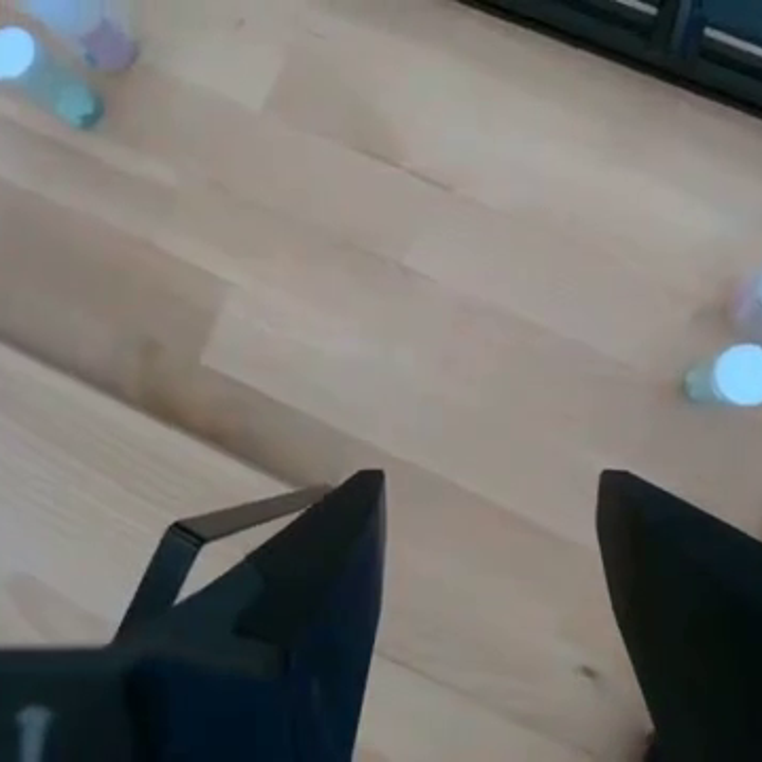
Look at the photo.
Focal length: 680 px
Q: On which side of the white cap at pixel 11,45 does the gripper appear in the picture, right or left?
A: right
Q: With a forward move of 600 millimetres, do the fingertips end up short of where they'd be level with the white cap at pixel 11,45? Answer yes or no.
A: no
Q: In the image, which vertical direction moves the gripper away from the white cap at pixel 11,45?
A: down
